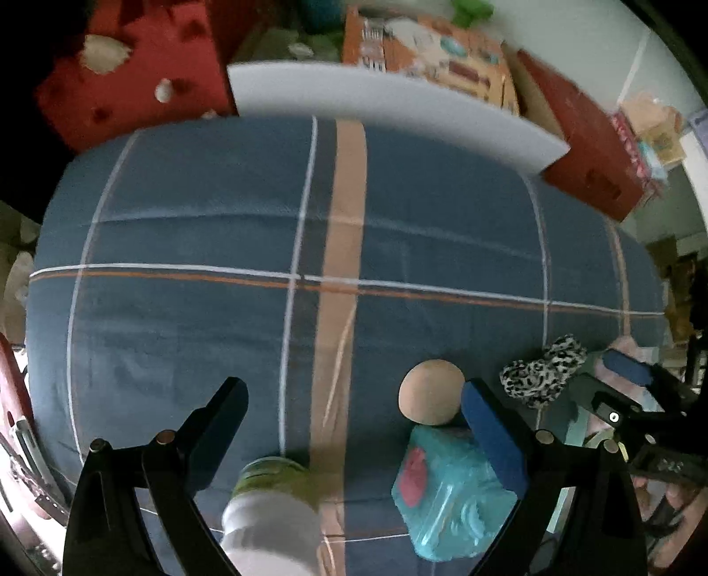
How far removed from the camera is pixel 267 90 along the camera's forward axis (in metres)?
0.20

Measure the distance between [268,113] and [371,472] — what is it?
0.34m

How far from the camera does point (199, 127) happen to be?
0.18 metres

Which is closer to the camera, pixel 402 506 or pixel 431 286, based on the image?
pixel 402 506

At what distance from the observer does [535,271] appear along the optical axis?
0.22m

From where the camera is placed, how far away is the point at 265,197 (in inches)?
7.17

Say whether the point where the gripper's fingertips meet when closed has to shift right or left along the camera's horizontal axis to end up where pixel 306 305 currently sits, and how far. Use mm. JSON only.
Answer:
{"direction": "left", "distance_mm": 30}

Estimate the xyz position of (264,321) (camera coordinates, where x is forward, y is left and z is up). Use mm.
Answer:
(171, 58, -11)

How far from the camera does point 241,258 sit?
6.81 inches

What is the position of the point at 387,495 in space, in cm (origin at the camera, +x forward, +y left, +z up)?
(17.2, -2.7, -14.6)

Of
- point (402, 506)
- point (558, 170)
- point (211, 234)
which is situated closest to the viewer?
point (402, 506)

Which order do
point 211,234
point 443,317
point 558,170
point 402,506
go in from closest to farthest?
point 402,506
point 211,234
point 443,317
point 558,170

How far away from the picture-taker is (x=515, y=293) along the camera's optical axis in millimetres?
211

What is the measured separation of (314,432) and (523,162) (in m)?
0.38

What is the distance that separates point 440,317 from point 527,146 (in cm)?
25.5

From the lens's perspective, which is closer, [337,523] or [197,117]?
[337,523]

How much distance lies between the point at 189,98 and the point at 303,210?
21.0 centimetres

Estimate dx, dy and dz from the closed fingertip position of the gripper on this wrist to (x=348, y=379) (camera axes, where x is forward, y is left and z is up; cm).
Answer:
(4.6, 0.3, -1.5)

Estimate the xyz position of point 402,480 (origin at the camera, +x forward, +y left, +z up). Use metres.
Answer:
(0.161, -0.035, -0.124)

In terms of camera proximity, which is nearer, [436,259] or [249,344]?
[249,344]

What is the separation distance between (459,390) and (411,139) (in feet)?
0.72

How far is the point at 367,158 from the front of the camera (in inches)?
8.00

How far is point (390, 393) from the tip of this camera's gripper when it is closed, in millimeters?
62

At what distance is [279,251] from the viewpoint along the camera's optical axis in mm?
179

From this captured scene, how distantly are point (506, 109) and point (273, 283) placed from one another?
344 mm

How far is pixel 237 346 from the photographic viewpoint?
16.5cm

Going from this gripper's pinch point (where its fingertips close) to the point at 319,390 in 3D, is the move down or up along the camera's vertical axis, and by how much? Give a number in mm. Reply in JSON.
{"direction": "down", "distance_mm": 21}
